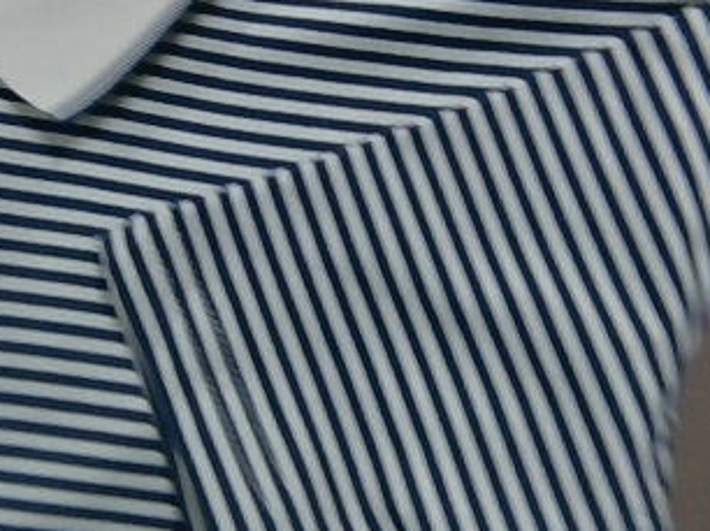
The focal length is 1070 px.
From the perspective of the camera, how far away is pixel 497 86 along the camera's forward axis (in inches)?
10.63

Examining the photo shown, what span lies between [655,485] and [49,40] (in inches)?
7.20

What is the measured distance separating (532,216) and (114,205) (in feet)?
0.339

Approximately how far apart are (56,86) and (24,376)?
0.073 m

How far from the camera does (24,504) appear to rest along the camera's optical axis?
255mm

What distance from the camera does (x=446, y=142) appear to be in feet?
0.879

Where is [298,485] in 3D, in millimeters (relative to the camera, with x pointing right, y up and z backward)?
(-13, -51, -252)

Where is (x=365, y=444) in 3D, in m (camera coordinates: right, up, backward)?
(0.002, -0.042, -0.257)

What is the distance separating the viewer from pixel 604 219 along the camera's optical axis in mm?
264

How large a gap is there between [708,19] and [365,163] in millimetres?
91

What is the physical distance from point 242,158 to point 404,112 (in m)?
0.042

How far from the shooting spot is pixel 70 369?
0.260 m

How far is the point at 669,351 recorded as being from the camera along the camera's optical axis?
0.847 ft

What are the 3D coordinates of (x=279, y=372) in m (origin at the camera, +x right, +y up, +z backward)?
(-0.018, -0.026, -0.260)

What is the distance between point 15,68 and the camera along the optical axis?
266 millimetres

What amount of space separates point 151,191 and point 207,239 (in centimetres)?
1.9

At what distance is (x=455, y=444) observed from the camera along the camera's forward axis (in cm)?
25.6

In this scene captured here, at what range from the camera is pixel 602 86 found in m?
0.268
